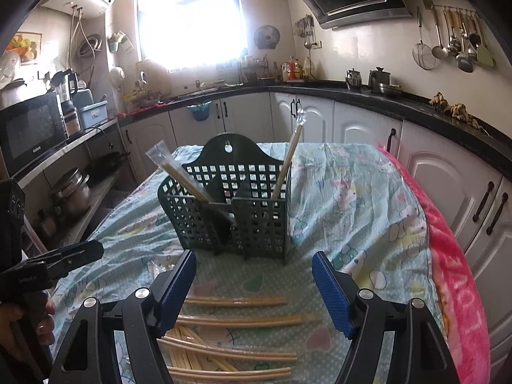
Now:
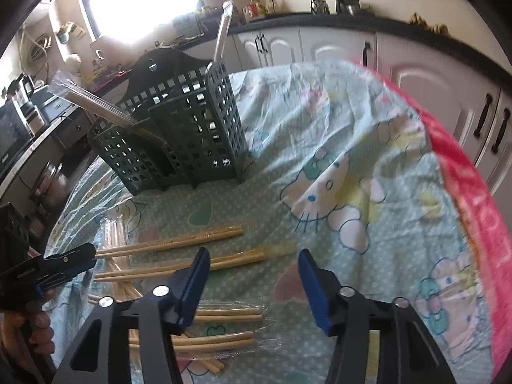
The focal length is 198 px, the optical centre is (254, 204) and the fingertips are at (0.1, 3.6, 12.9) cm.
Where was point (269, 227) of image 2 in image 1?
[305, 301]
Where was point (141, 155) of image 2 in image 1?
[208, 225]
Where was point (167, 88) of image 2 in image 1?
[236, 171]
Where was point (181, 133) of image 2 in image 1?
[251, 221]
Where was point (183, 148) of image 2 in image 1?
[248, 231]
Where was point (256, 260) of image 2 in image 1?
[294, 323]
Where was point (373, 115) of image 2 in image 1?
[388, 215]
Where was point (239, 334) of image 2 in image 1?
[280, 369]
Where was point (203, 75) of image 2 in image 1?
[271, 171]
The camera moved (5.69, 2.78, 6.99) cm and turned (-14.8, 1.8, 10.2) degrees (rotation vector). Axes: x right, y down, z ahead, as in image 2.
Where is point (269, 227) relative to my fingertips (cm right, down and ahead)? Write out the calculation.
Same point in image 1: (305, 301)
Lens distortion: too large to triangulate
Depth by eye: about 16.7 cm
Right of the camera = (x - centre x) * depth / focal length = (269 - 254) * 16.7 / 198 = 1.3 cm
Down from the camera = (y - centre y) * depth / focal length = (227 - 204) * 16.7 / 198 = 1.9 cm
From the fingertips = (right, down, depth) - fingertips = (1.3, 1.9, 16.7) - (0.1, 3.6, 12.9) = (1.2, -1.7, 3.8) cm
Would closing now pinch that exact spot? no
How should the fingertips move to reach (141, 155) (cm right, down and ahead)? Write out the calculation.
Same point in image 1: (208, 225)
Lens distortion: too large to triangulate
Depth by eye: about 19.4 cm
Right of the camera: about -12.8 cm
Down from the camera: about -5.6 cm
From the fingertips = (right, down, depth) - fingertips = (-12.8, -5.6, 19.4) - (0.1, 3.6, 12.9) = (-12.9, -9.2, 6.5) cm
Would closing now pinch that exact spot? no
